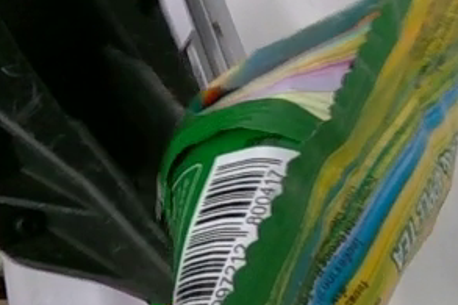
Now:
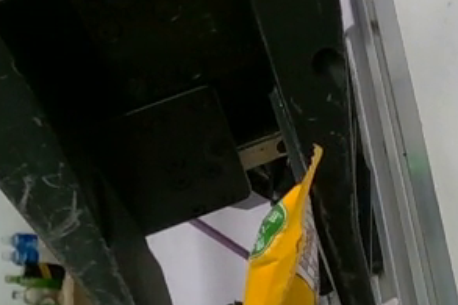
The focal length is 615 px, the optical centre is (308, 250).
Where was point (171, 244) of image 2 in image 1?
[74, 297]
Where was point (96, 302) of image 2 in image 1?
moved
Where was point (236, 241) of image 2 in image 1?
hidden
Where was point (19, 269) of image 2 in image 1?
out of view
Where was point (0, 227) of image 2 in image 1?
out of view
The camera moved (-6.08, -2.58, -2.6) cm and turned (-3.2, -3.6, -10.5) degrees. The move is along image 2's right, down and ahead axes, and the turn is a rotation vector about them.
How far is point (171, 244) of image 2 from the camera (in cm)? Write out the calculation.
In image 1: (74, 297)
Lens distortion: small
With the camera's turn undone = (74, 297) rotated by (3.2, 3.6, 10.5) degrees = (116, 223)
Disparity in x = 116 - 171 = -55 px
Pixels from centre = 116 - 308 = -192 px
Depth = (focal length × move right - pixels from centre × move ahead) / disparity = (615 × (-6.08) - (-192) × (-2.6)) / (-55) = (-3739.2 - 499.2) / (-55) = -4238.4 / (-55) = 77.1 cm
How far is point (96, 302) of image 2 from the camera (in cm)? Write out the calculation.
In image 1: it moved, so can't triangulate
Estimated depth ≈ 15.1 cm
